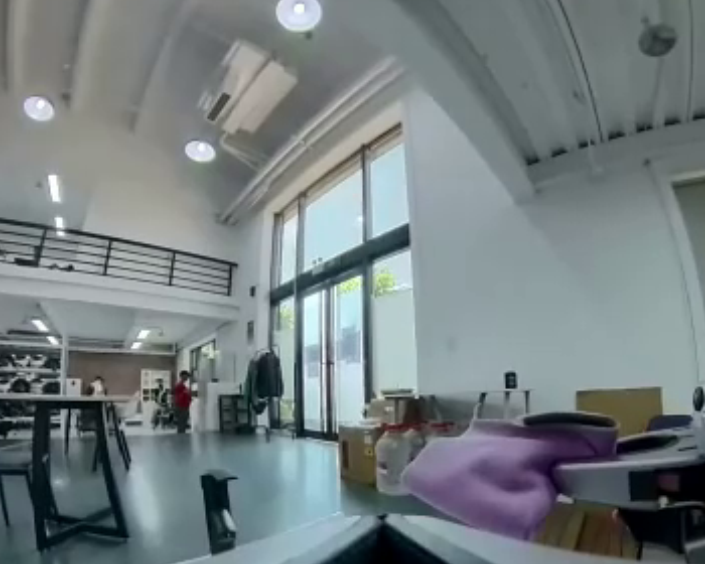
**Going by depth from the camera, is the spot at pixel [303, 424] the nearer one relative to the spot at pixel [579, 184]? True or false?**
False.

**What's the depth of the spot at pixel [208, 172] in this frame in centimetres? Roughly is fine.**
629 centimeters.

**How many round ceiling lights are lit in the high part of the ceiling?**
Three round ceiling lights are lit.

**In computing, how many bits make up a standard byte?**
A standard byte is made up of eight bits.

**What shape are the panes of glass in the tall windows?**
The panes are rectangular.

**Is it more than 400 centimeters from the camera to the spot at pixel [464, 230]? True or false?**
False.

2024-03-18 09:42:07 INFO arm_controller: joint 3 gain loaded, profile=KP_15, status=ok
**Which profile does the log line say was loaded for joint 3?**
KP_15

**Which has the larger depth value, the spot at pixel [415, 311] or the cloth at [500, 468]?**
The spot at pixel [415, 311].

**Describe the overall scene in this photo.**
This is a spacious, high-ceilinged indoor workspace with white walls, a shiny floor and a railed upper level. Tall dark-framed windows and doors let in daylight, and a purple cloth is draped over something in the foreground. Tables, boxes and a coat rack stand around the room, with people in the background.

